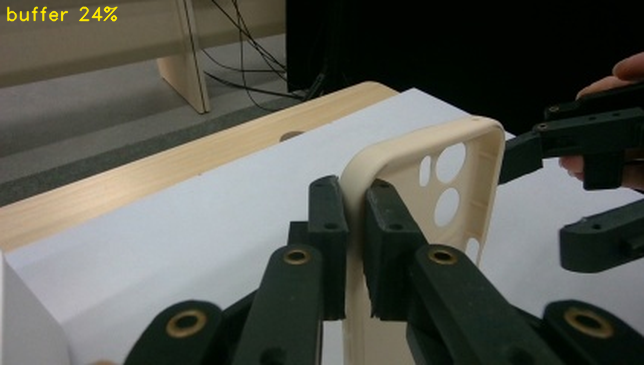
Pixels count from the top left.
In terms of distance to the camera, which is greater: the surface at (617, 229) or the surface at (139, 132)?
the surface at (139, 132)

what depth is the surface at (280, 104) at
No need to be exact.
~1.8 meters

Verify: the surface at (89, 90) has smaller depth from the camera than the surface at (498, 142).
no

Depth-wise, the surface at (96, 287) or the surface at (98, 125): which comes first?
the surface at (96, 287)

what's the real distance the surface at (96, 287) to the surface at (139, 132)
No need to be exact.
~1.6 meters

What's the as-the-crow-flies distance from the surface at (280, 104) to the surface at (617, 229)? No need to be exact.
~1.8 meters

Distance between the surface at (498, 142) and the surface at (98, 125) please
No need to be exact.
~1.9 meters

